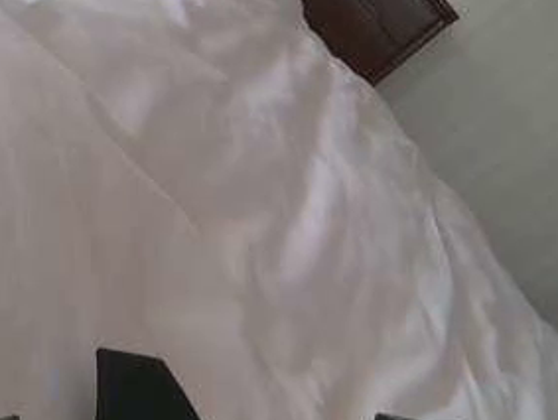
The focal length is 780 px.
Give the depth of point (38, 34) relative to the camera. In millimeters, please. About 376 mm.
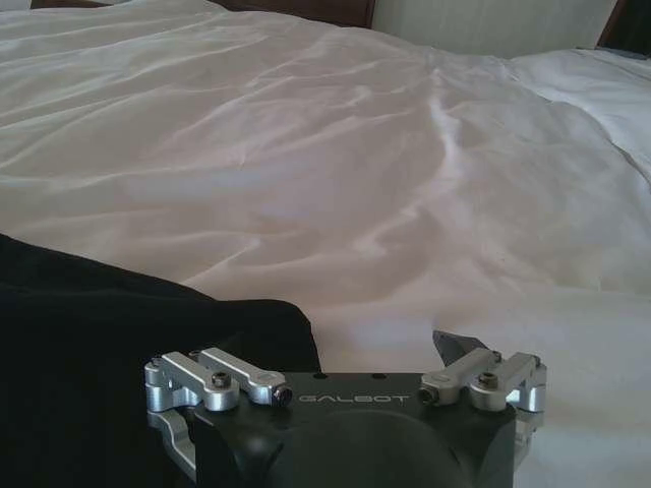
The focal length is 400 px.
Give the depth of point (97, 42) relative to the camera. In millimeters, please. About 680 mm.
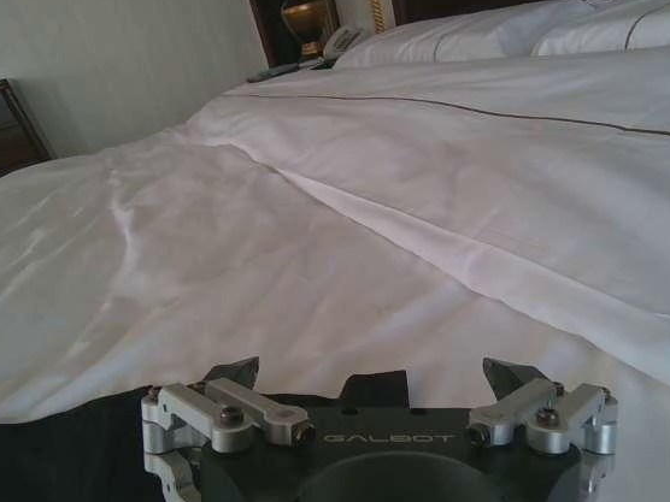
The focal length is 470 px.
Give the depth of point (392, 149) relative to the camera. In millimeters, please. About 531 mm.
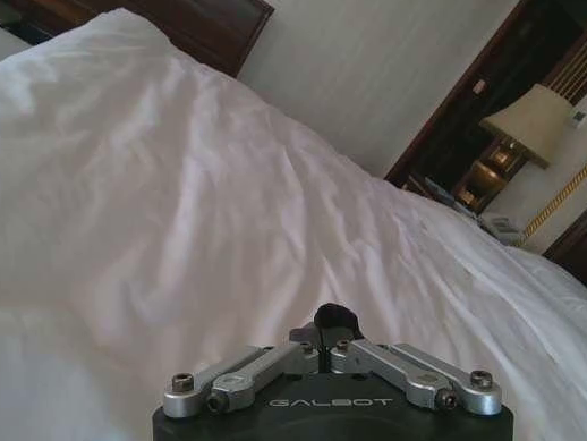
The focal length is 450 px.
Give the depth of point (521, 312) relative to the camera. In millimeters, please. About 993 mm.
